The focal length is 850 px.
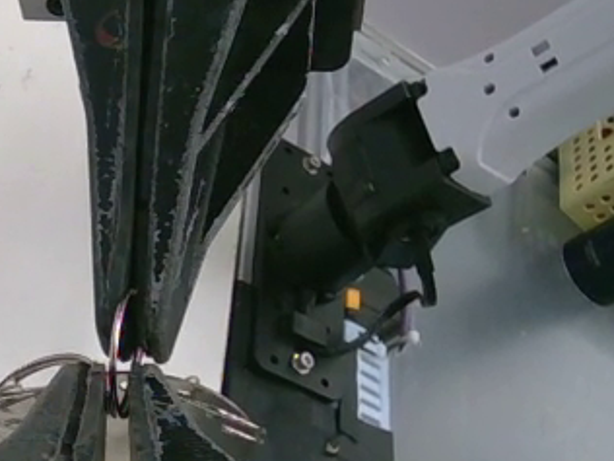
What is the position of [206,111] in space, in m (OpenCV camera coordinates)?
(-0.018, -0.021, 0.153)

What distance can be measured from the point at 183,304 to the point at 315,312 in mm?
411

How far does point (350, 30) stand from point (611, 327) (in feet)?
2.288

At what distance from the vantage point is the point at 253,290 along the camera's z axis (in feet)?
1.801

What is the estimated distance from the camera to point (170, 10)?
14.0cm

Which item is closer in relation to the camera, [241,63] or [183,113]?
[183,113]

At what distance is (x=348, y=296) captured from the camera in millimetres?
614

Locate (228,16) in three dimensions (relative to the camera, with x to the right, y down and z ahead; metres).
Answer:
(-0.013, -0.035, 0.141)

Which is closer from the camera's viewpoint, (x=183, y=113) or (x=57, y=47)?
(x=183, y=113)

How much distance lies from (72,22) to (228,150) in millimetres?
47

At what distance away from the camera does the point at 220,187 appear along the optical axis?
17.4cm

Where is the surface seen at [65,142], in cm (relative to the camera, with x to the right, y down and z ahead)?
(-14.9, -5.5, 50.7)

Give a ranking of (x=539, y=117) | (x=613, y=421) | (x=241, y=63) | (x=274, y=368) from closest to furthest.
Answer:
1. (x=241, y=63)
2. (x=539, y=117)
3. (x=274, y=368)
4. (x=613, y=421)

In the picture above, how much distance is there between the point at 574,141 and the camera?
0.920 m

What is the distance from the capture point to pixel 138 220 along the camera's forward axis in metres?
0.145

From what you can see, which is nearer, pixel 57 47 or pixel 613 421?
pixel 57 47

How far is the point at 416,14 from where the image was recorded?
813mm

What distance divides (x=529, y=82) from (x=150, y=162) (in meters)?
0.365

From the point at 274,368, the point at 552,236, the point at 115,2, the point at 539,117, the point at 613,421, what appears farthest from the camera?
the point at 552,236

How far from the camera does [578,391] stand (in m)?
0.741

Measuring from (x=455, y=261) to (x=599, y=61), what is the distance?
0.937ft

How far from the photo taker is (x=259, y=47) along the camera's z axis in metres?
0.169

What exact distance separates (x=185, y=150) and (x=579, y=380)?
2.191 feet
